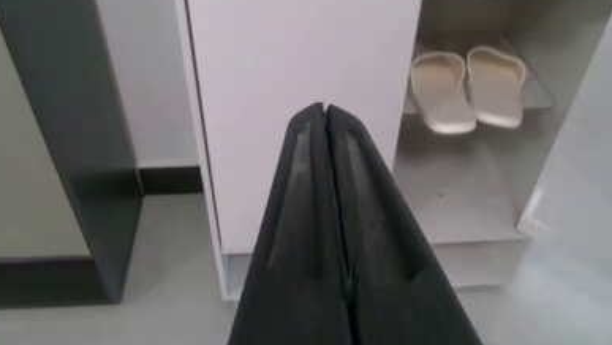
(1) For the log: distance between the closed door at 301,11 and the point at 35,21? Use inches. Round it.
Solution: About 12 inches.
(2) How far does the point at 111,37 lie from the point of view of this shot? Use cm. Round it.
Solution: I'd say 81 centimeters.
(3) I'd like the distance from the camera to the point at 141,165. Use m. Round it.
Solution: Approximately 0.99 meters.
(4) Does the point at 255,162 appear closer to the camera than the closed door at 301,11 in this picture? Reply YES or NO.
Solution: NO
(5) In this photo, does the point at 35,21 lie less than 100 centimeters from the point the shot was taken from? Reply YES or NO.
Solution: YES
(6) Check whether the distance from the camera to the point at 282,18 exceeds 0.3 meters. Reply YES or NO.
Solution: YES
